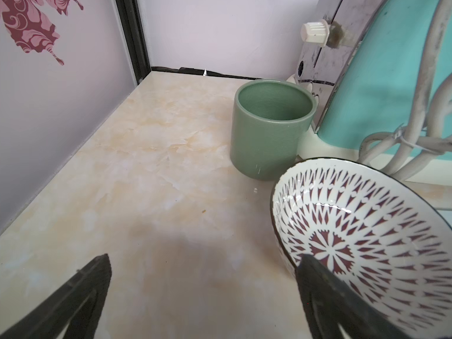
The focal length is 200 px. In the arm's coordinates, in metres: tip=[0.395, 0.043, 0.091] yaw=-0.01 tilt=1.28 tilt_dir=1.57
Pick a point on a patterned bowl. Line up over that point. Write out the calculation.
Patterned bowl: at (346, 215)
Spot straight below the gripper: (203, 308)
Error right in the picture ≈ 0.122 m
Error up in the picture ≈ 0.054 m
Picture right, in the arm's axes = (cos(yaw), sin(yaw)) = (cos(-0.01), sin(-0.01)) = (1.000, -0.010)
Picture up, in the arm's axes = (-sin(yaw), cos(yaw)) = (0.010, 1.000)
Move = error right * picture right + error up * picture up = 0.122 * (1.000, -0.010) + 0.054 * (0.010, 1.000) = (0.123, 0.053) m
Target = tip + move = (0.395, 0.043) + (0.123, 0.053) = (0.518, 0.096) m
Length of the move = sqrt(0.123^2 + 0.053^2) = 0.134 m
Lined up to begin with (within 0.02 m)? 0.134 >= 0.02, so no
